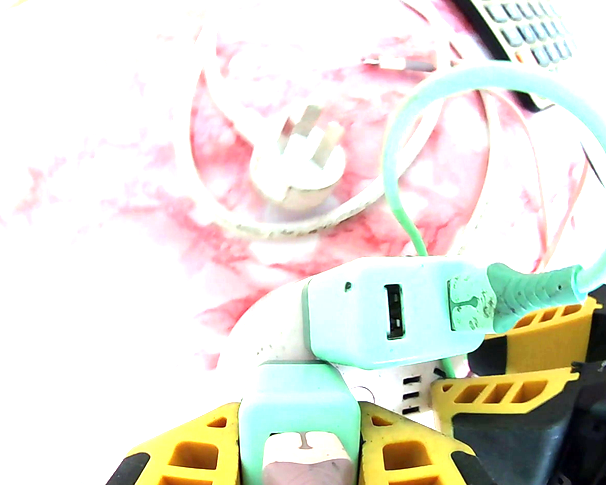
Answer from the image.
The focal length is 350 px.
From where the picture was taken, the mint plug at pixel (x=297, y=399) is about 6.5 centimeters away.
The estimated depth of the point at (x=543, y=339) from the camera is 10.3 centimeters.
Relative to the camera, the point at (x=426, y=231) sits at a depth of 16.1 centimeters.
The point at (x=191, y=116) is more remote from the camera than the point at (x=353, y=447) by 8.4 centimeters.
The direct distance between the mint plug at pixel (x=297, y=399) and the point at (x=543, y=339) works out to 10.1 centimeters.
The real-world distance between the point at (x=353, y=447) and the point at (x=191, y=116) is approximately 14.6 centimeters.
